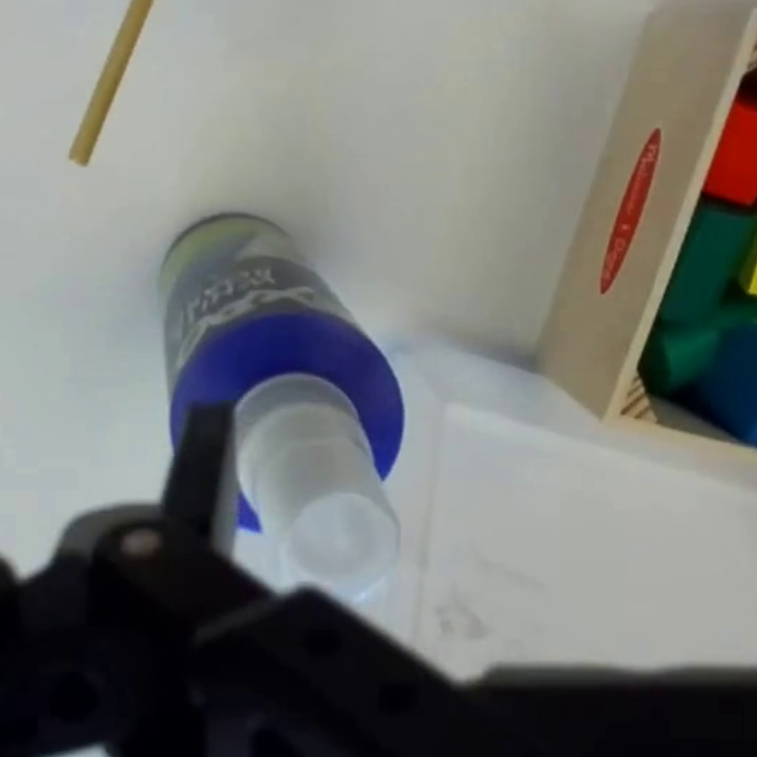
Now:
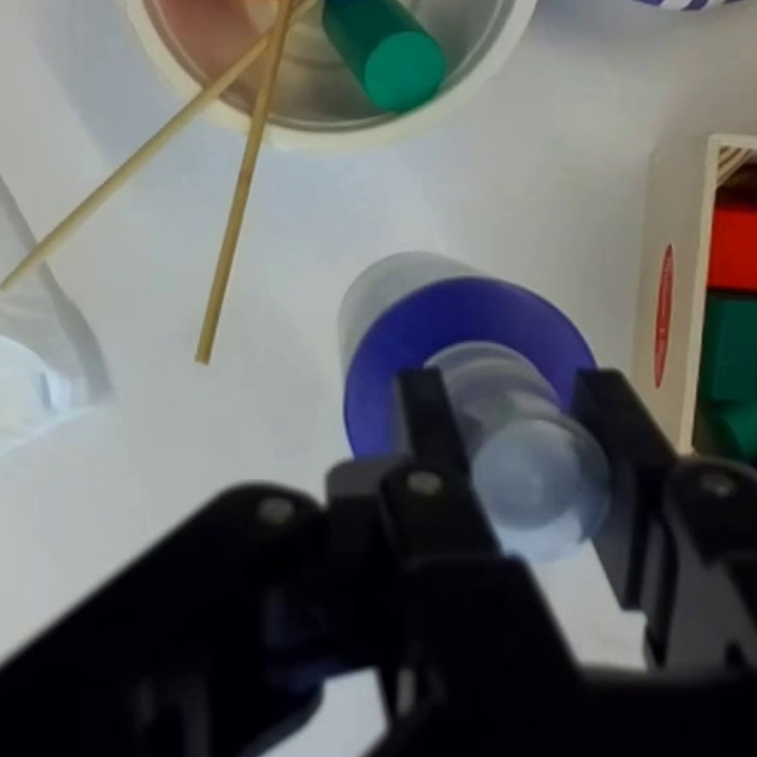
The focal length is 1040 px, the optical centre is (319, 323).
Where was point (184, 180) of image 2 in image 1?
out of view
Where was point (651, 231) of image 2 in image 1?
[632, 108]
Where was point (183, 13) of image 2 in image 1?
out of view
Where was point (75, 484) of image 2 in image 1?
out of view
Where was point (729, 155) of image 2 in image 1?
out of view
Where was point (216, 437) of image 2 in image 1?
[61, 253]
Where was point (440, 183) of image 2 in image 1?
out of view
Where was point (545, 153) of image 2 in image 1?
out of view
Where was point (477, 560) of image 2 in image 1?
on the gripper
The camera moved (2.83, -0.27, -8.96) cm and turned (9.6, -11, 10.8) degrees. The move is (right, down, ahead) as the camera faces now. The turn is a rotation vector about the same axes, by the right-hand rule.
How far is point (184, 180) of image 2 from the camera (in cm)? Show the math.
Match in image 1: out of view, so can't triangulate
Depth by eye ≈ 43.9 cm
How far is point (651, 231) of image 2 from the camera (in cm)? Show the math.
Match in image 1: (632, 108)
Lens distortion: small
Corrected for the turn = (632, 108) rotated by (-9.6, 11, -10.8) degrees = (820, 199)
Shift in x = 820 − 651 = 169 px
Pixels from centre = 820 − 319 = 501 px
Depth = (focal length × move right − pixels from centre × move ahead) / shift = (1040 × 2.83 − 501 × (-8.96)) / 169 = (2943.2 − (-4488.96)) / 169 = 7432.16 / 169 = 44.0 cm
